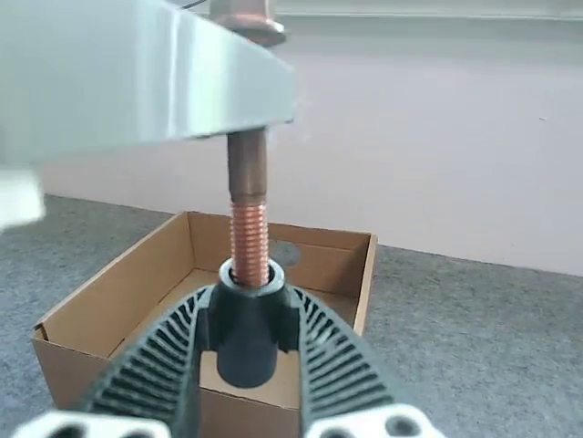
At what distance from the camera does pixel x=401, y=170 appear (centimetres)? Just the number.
43.4
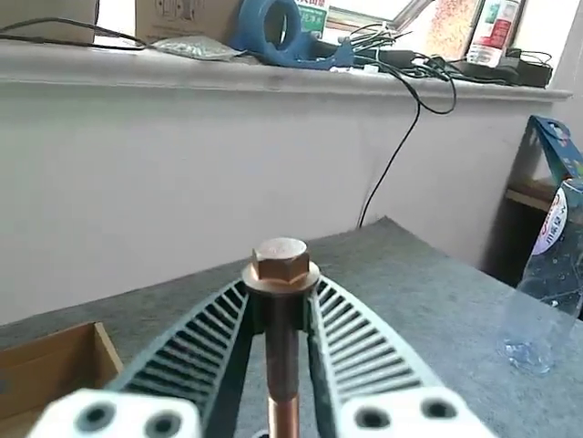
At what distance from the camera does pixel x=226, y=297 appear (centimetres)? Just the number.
10.9
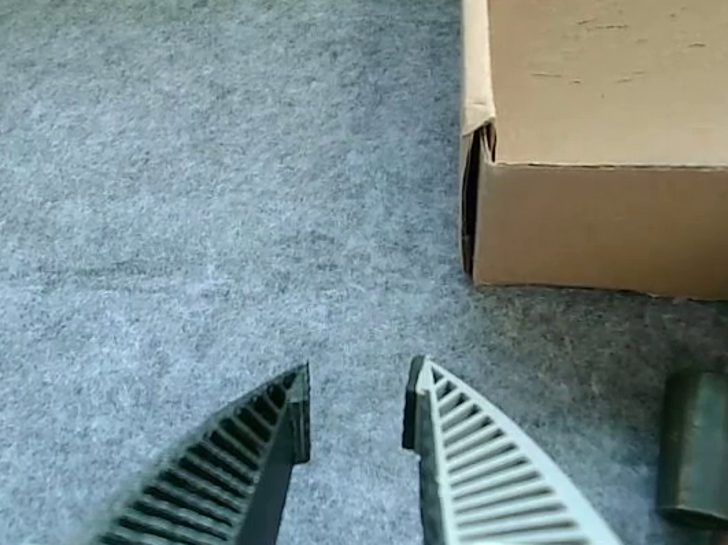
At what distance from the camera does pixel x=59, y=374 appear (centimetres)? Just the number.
17.3
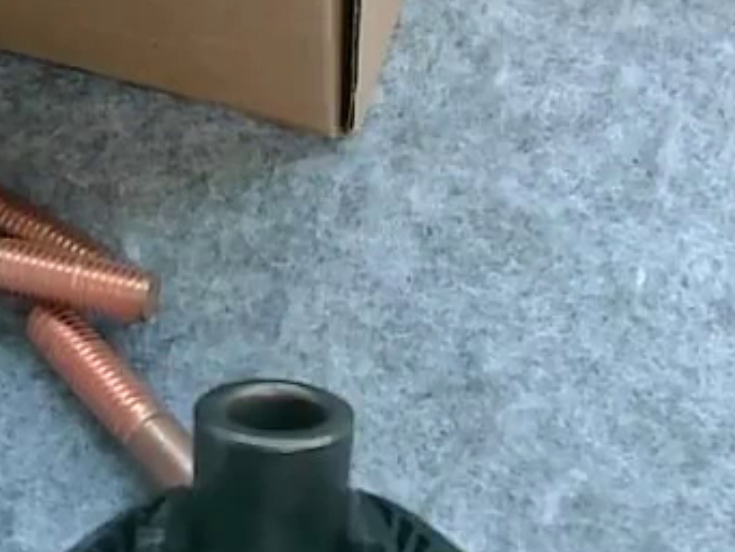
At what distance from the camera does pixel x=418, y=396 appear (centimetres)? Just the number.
16.5
